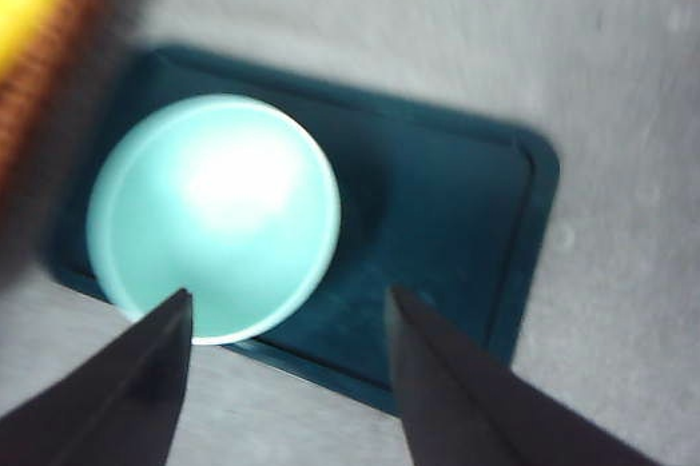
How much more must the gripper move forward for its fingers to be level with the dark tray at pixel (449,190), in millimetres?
193

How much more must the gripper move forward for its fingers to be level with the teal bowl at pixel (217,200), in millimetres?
208

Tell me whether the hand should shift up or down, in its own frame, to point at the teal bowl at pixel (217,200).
down

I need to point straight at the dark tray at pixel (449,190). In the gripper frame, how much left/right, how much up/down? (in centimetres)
8.8 to the right, then 6.0 down

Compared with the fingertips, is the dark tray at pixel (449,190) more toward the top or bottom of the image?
top

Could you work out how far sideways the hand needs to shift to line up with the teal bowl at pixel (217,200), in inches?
1.6 to the left

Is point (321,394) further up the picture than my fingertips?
no

